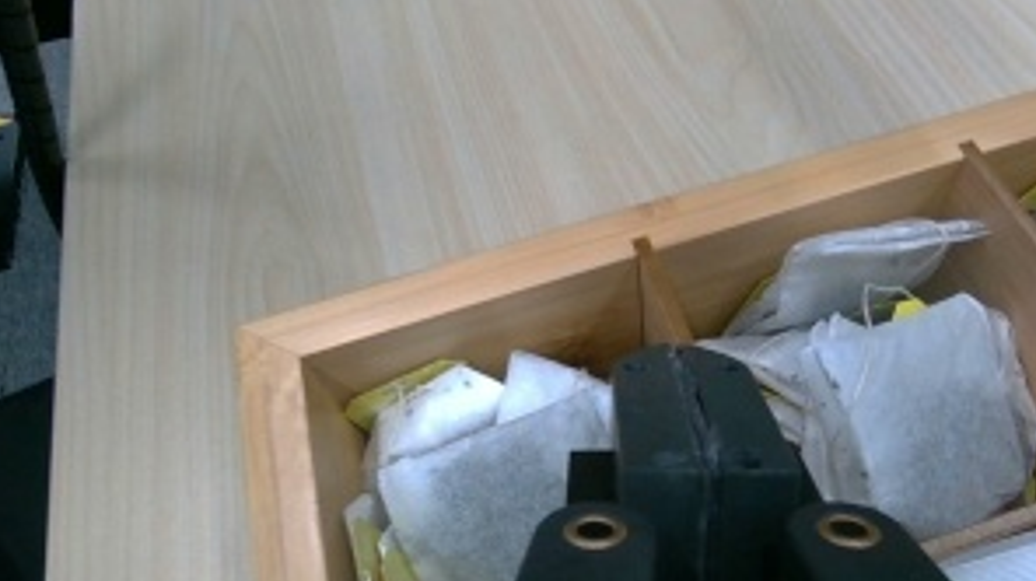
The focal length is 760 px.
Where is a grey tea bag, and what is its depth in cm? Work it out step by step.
Pixel: (883, 257)
Edges: (751, 302), (975, 220)
Apparent size = √((975 - 751)² + (302 - 220)²) = 239 px
True size ≈ 4.7 cm
Depth = focal length · true size / apparent size = 760 · 4.7 / 239 = 14.9 cm
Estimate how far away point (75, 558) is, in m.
0.204
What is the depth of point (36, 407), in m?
0.292
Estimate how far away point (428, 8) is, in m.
0.307
